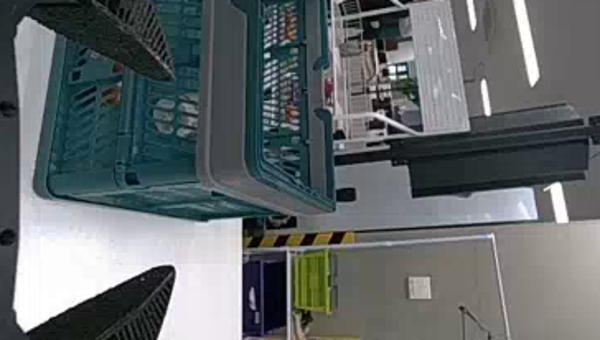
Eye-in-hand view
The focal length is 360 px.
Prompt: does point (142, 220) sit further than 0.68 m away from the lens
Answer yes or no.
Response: No

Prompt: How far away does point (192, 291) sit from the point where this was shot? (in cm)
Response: 61.1 cm

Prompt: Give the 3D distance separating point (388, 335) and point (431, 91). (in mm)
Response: 1419 mm

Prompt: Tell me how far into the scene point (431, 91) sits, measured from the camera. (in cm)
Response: 159.2 cm

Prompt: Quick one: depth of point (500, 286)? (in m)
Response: 1.785 m

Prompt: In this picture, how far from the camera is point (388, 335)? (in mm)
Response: 2073 mm

